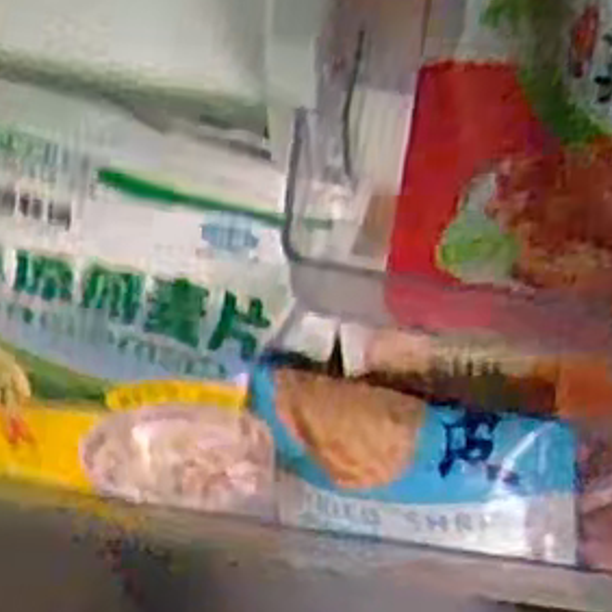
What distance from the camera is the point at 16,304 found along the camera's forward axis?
0.596m

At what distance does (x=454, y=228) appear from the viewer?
1.401 feet

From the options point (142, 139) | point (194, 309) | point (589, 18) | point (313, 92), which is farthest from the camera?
point (194, 309)

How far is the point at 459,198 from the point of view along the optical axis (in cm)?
42.3

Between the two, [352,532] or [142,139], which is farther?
[352,532]

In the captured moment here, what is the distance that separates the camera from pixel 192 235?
0.556 m

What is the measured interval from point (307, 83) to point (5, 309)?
0.720ft

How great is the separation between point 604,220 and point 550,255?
2.1cm

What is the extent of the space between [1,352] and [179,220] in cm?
11.0

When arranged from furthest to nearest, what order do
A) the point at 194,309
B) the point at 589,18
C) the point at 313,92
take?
the point at 194,309, the point at 313,92, the point at 589,18

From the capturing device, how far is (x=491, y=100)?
408 millimetres

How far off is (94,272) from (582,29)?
0.272 m

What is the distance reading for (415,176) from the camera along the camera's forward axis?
424 millimetres

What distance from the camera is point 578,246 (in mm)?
425

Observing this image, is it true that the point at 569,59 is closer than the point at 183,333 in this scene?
Yes

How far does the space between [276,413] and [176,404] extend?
0.223ft

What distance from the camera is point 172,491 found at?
0.628m

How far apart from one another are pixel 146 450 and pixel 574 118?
28.8cm

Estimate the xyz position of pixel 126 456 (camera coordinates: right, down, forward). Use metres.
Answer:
(-0.084, 0.071, 0.614)

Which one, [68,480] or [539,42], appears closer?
[539,42]

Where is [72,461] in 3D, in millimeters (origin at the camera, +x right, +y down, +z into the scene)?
(-109, 73, 614)

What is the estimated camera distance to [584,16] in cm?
38.8

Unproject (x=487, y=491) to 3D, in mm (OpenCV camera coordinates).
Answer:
(86, 88, 610)
